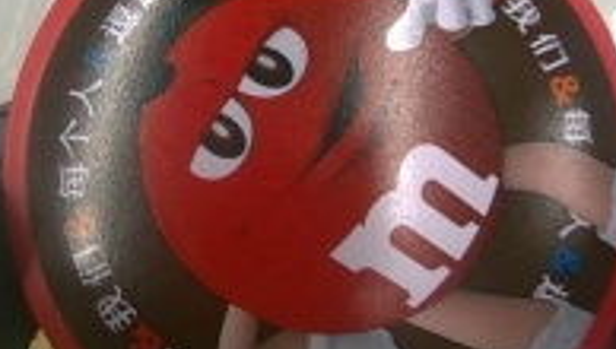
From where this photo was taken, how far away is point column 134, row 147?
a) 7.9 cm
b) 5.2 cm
a) 7.9 cm
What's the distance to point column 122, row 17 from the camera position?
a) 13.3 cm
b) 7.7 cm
b) 7.7 cm
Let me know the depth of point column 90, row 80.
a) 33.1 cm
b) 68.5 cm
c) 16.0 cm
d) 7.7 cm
d) 7.7 cm
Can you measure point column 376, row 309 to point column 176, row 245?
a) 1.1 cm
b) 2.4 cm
b) 2.4 cm
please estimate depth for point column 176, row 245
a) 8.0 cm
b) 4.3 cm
a) 8.0 cm
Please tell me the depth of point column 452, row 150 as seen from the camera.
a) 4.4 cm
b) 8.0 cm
b) 8.0 cm
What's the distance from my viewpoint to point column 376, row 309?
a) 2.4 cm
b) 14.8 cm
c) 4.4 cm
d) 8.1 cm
d) 8.1 cm
